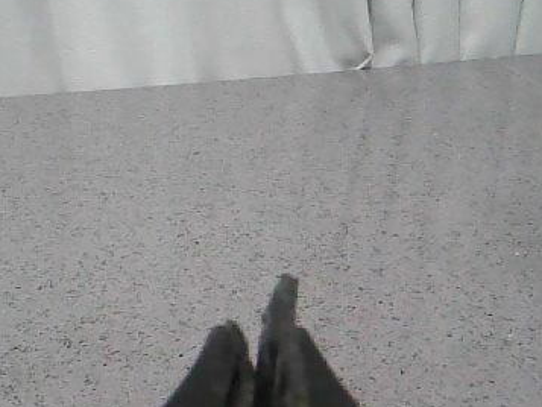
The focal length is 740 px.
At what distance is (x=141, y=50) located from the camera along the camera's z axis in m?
0.80

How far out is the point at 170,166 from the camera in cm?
63.0

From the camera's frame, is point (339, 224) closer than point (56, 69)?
Yes

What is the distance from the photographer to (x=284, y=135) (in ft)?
2.25

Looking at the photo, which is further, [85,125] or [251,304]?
[85,125]

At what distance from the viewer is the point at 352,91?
79.2 cm

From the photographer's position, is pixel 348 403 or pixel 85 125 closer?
pixel 348 403

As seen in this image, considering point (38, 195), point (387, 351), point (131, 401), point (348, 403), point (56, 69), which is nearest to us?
point (348, 403)

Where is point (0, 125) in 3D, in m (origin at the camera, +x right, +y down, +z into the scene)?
(-0.259, -0.075, 0.716)

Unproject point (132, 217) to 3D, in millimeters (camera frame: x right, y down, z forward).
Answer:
(-102, 11, 551)

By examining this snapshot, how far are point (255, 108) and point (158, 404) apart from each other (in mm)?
424

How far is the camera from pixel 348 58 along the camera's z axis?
2.794 ft

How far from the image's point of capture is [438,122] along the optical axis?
0.71 metres

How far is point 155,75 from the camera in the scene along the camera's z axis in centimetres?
81.5

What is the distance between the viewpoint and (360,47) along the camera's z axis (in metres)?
0.84

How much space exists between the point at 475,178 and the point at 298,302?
0.22 metres

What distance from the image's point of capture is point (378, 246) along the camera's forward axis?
1.681 feet

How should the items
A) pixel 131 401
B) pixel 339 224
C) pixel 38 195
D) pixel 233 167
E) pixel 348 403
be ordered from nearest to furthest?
pixel 348 403 < pixel 131 401 < pixel 339 224 < pixel 38 195 < pixel 233 167

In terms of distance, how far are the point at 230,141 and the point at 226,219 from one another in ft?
0.48

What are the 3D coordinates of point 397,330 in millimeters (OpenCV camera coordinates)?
(73, 73, 430)

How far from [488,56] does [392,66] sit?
0.390 feet

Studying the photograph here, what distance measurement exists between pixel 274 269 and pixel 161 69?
39.6 cm

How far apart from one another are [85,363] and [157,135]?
0.32 m
